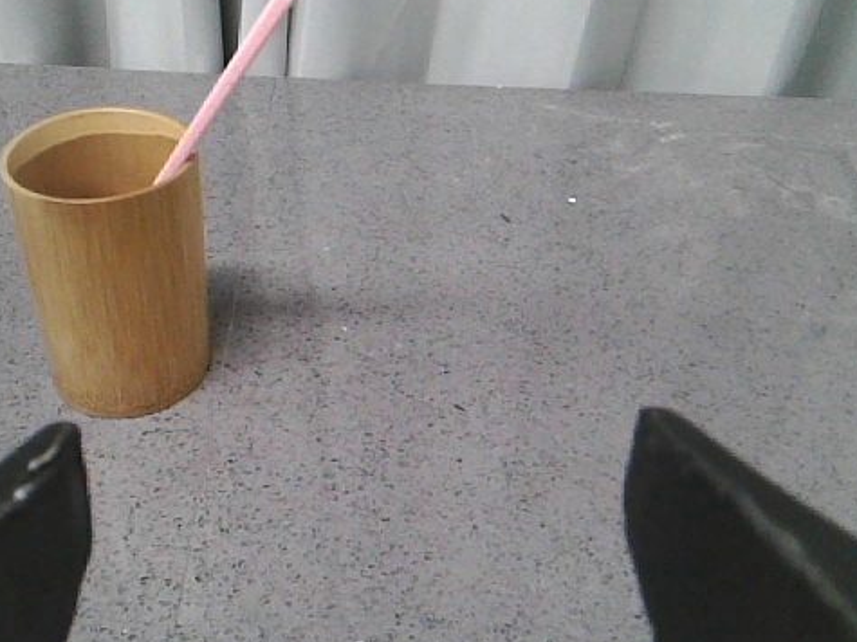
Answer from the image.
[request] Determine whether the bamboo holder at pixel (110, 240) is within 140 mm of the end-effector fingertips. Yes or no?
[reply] No
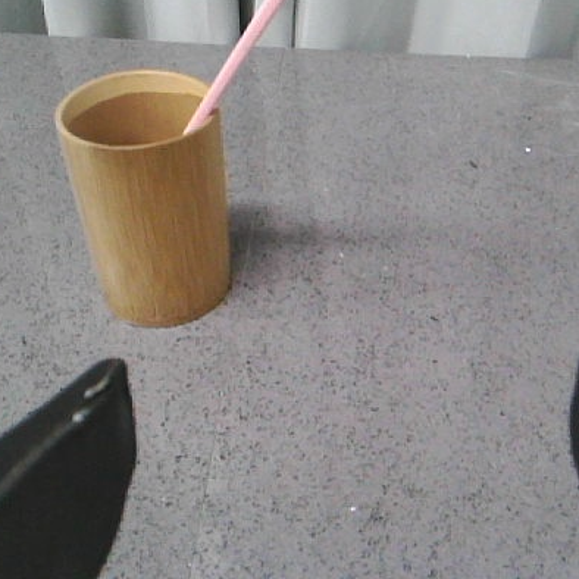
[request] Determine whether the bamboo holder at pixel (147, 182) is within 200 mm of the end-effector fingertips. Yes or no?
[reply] No
